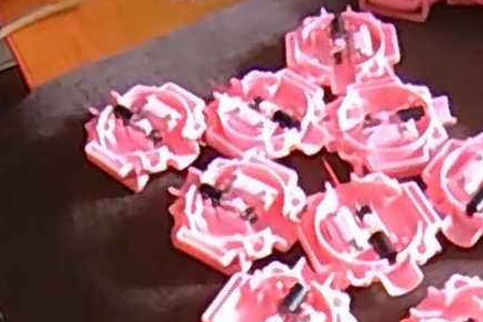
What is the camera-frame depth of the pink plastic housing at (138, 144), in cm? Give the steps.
Edge pixels: (85, 127), (207, 127)
Real size across the line of sight: about 5.5 cm
Size in pixels = 207 - 85 = 122 px
Focal length: about 870 px
Depth = focal length * real size / size in pixels = 870 * 5.5 / 122 = 39.2 cm
